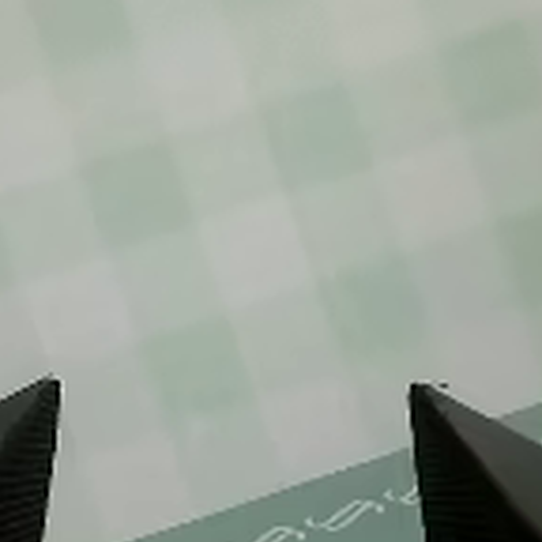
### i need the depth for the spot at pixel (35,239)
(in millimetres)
367

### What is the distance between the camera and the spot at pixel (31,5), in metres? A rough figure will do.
0.37

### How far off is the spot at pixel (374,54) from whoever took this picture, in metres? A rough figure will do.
0.38

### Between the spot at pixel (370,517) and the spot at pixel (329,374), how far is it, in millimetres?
61

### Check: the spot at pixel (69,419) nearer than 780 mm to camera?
Yes.

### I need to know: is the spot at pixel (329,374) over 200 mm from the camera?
Yes.

